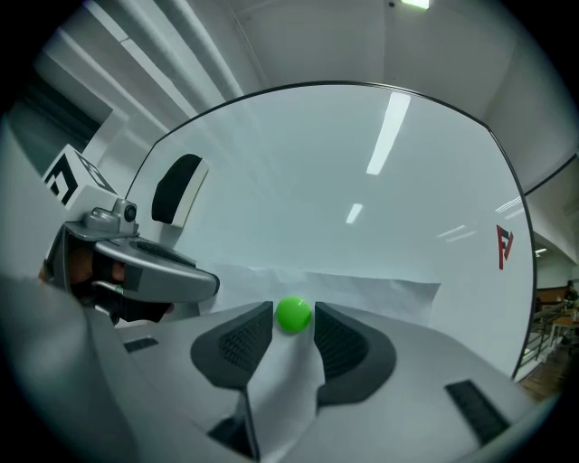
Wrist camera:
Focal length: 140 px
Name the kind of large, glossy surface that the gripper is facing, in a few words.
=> a whiteboard
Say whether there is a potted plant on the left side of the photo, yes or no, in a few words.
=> no, there isn't
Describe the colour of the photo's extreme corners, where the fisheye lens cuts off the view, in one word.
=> black
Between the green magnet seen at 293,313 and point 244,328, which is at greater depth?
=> the green magnet seen at 293,313
